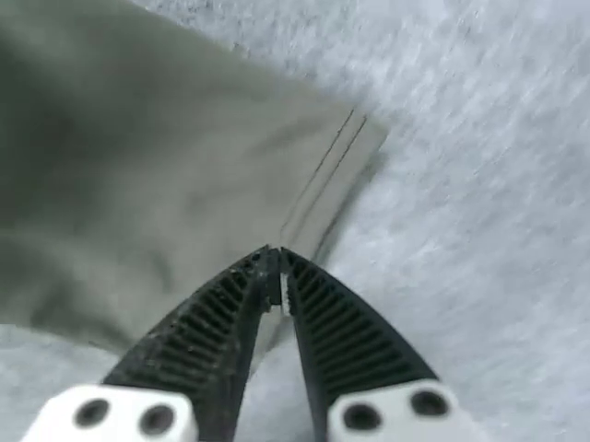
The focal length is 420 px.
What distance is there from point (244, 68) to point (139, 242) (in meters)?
0.10

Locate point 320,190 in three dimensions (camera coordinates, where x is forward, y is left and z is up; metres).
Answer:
(0.212, -0.015, 0.013)

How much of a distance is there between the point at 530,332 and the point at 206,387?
0.762 ft

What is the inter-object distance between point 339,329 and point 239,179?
12.4 cm

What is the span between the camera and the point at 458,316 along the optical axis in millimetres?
240

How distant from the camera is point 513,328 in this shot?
9.67 inches

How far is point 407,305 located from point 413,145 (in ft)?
0.30

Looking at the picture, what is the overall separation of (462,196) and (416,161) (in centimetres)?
3.3

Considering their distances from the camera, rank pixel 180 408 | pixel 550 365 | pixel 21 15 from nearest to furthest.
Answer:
pixel 180 408, pixel 21 15, pixel 550 365

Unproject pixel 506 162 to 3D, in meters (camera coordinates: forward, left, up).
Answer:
(0.215, -0.111, 0.027)

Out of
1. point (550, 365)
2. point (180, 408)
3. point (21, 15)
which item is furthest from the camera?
point (550, 365)

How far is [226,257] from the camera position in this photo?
21.8 cm

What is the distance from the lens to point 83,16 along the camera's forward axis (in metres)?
0.18

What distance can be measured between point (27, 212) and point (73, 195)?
0.079 ft

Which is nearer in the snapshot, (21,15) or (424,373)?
(424,373)

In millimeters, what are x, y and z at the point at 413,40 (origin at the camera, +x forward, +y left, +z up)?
(193, -57, 81)

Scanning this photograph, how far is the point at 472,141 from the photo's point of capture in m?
0.21

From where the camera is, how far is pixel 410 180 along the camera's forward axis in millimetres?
214

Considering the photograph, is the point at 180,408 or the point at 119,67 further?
the point at 119,67

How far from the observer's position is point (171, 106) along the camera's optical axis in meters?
0.20

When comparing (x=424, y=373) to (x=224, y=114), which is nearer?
(x=424, y=373)

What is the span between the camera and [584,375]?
0.26m

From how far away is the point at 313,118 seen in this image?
20.1 cm
